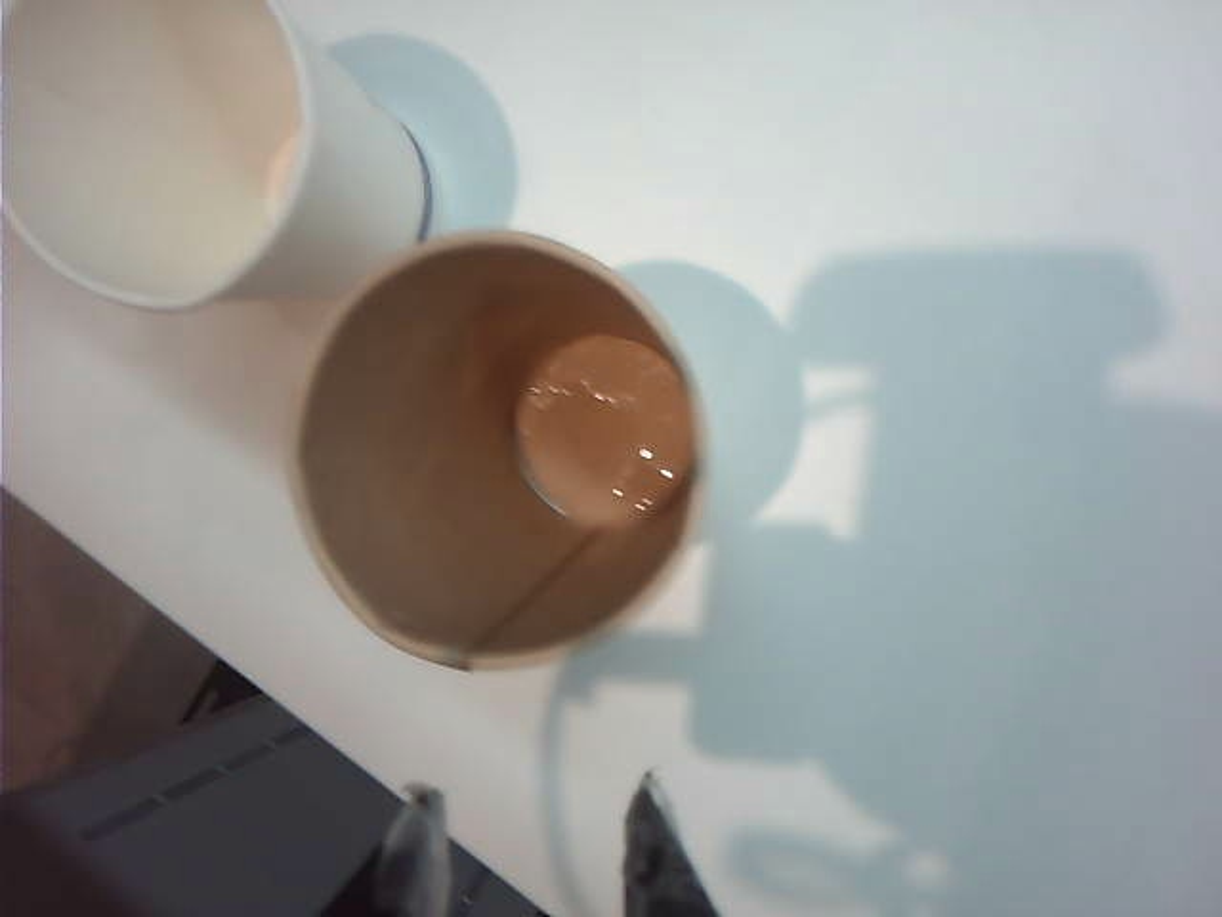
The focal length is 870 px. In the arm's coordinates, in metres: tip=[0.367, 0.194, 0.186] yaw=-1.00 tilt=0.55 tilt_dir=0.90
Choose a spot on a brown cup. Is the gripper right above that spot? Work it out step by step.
Brown cup: pixel (499, 449)
Going straight down, the gripper lands at: (696, 577)
Error right in the picture: about -0.052 m
Error up in the picture: about 0.033 m
Picture right, in the arm's axes = (cos(yaw), sin(yaw)) = (cos(-1.00), sin(-1.00)) = (0.540, -0.841)
Picture up, in the arm's axes = (-sin(yaw), cos(yaw)) = (0.841, 0.540)
Move = error right * picture right + error up * picture up = -0.052 * (0.540, -0.841) + 0.033 * (0.841, 0.540) = (0.000, 0.062) m
New position = tip + move = (0.367, 0.194) + (0.000, 0.062) = (0.367, 0.256) m
Distance to move = sqrt(0.000^2 + 0.062^2) = 0.062 m
Lined up (within 0.02 m)? 0.062 >= 0.02, so no
